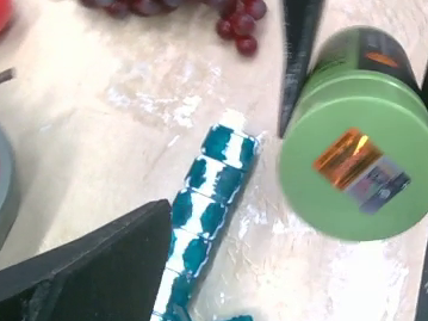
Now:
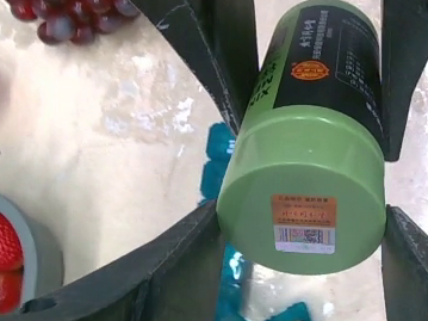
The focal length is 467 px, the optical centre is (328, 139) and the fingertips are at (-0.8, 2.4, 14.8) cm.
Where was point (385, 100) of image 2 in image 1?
out of view
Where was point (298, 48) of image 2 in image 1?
[368, 46]
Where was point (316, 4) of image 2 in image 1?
[372, 29]
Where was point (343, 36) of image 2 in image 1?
[400, 58]
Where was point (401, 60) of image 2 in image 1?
out of view
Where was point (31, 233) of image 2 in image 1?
[11, 165]
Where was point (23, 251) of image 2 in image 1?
out of view
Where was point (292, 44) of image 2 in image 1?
[361, 43]
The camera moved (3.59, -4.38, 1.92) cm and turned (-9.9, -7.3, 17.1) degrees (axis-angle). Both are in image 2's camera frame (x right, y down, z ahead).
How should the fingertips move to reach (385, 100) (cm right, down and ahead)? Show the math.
Same point in image 1: out of view, so can't triangulate
Depth by eye ≈ 15.7 cm
Right of the camera = (x − centre x) × depth ÷ focal length = (385 − 328) × 15.7 ÷ 467 = 1.9 cm
Down from the camera = (y − centre y) × depth ÷ focal length = (100 − 139) × 15.7 ÷ 467 = -1.3 cm
Offset = (right, down, depth) − fingertips = (1.9, -1.3, 15.7) − (-0.8, 2.4, 14.8) = (2.7, -3.7, 0.9) cm
Between the fingers? no
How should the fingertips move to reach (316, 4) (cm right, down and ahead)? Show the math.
Same point in image 1: (372, 29)
Lens distortion: small
Without the rotation = (372, 29) rotated by (9.9, 7.3, -17.1) degrees = (387, -80)
Parallax in y = -80 − 4 = -84 px
Pixels from centre = -80 − 139 = -219 px
Depth = (focal length × move down − pixels from centre × move ahead) ÷ parallax = (467 × (-4.38) − (-219) × 1.92) ÷ (-84) = (-2045.46 − (-420.48)) ÷ (-84) = -1624.98 ÷ (-84) = 19.3 cm
Right of the camera = (x − centre x) × depth ÷ focal length = (316 − 328) × 19.3 ÷ 467 = -0.5 cm
Down from the camera = (y − centre y) × depth ÷ focal length = (4 − 139) × 19.3 ÷ 467 = -5.6 cm
Offset = (right, down, depth) − fingertips = (-0.5, -5.6, 19.3) − (-0.8, 2.4, 14.8) = (0.3, -8.0, 4.5) cm
Between the fingers? no
